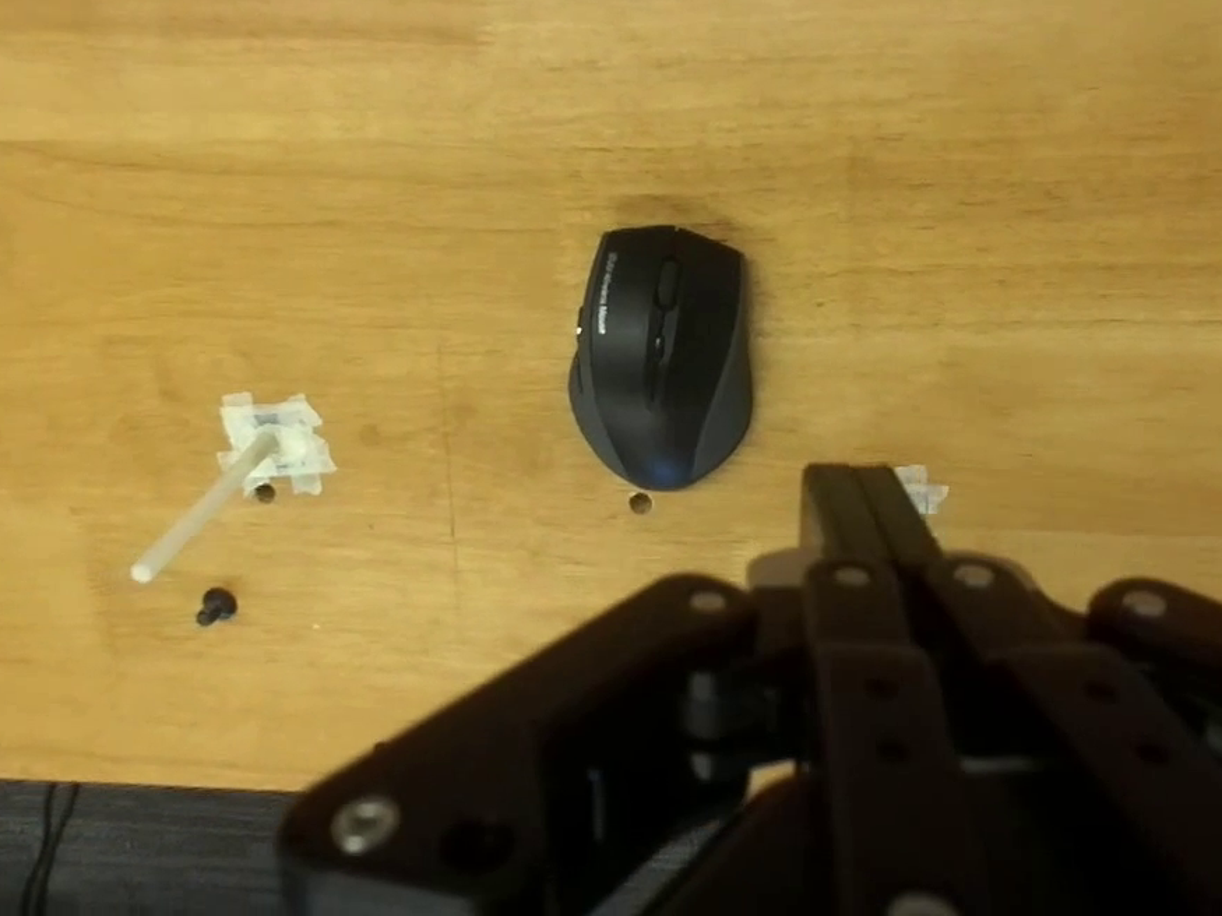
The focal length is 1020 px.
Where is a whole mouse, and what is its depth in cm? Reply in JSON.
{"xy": [659, 358], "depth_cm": 37.0}
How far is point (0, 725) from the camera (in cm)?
48.9
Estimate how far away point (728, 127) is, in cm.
37.7
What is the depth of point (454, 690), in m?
0.462
